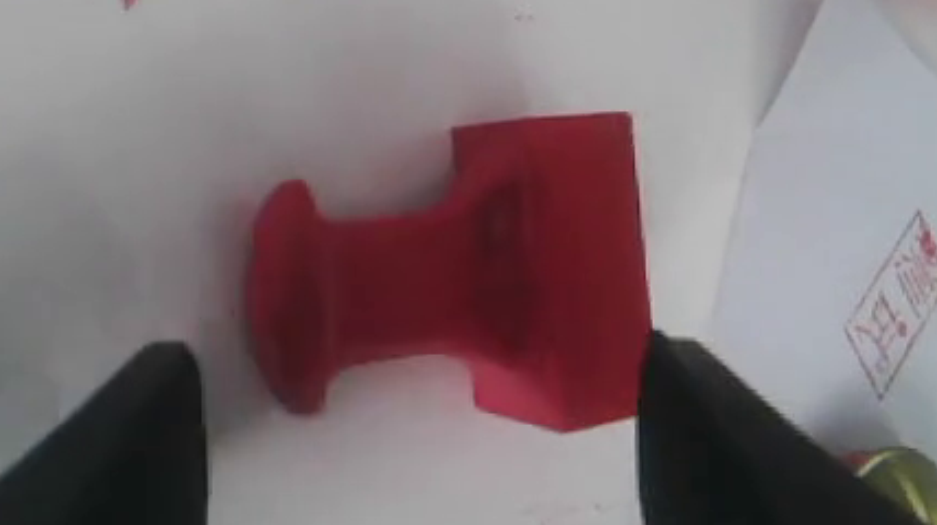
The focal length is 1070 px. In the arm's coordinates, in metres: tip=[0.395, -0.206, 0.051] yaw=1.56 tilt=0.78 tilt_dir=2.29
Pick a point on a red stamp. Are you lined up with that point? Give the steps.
Red stamp: at (465, 278)
Going straight down, the gripper lands at: (293, 394)
Error right in the picture ≈ 0.024 m
Error up in the picture ≈ 0.014 m
Picture right, in the arm's axes = (cos(yaw), sin(yaw)) = (cos(1.56), sin(1.56)) = (0.011, 1.000)
Picture up, in the arm's axes = (-sin(yaw), cos(yaw)) = (-1.000, 0.011)
Move = error right · picture right + error up · picture up = 0.024 · (0.011, 1.000) + 0.014 · (-1.000, 0.011) = (-0.014, 0.024) m
New position = tip + move = (0.395, -0.206) + (-0.014, 0.024) = (0.381, -0.182) m
Distance to move = √((-0.014)² + 0.024²) = 0.028 m
Lined up (within 0.02 m)? 0.028 ≥ 0.02, so no
